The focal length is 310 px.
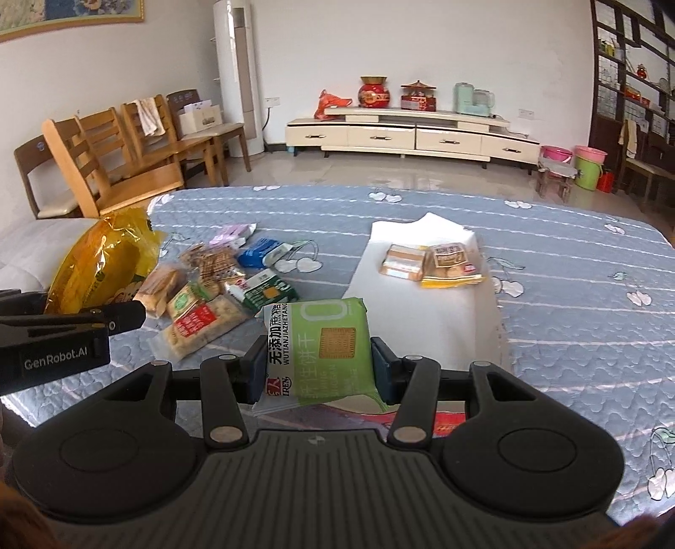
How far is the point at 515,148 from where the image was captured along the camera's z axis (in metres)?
1.969

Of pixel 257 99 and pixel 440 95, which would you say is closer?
pixel 440 95

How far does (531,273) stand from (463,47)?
2393 mm

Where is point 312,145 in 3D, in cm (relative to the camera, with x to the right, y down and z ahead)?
(-11.7, -103.1, 246.3)

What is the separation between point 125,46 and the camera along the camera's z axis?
136.6 cm

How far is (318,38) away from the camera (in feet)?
6.777

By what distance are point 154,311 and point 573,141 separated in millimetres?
3016

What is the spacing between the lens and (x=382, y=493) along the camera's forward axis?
4.1 centimetres

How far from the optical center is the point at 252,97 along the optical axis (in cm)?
242.7

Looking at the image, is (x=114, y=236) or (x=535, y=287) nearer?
(x=114, y=236)

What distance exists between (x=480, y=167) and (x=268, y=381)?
2.576 metres

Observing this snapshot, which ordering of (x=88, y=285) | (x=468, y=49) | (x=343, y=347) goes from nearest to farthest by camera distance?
1. (x=343, y=347)
2. (x=88, y=285)
3. (x=468, y=49)

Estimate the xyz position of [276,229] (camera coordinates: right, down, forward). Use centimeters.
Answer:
(-7.8, -6.4, 48.8)

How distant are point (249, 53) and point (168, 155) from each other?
136.8cm

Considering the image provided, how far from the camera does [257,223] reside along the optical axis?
0.511 meters

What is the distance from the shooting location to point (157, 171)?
1.183 metres

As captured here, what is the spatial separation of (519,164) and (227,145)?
2497 mm

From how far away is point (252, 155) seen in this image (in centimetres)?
270.4

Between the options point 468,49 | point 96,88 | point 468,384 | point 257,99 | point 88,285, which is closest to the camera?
point 468,384

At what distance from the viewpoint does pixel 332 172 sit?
2.208m

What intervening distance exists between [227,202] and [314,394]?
0.560 meters

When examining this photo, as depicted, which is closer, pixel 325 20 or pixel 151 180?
pixel 151 180

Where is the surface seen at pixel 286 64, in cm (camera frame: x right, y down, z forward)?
(-34.8, -175.9, 225.9)
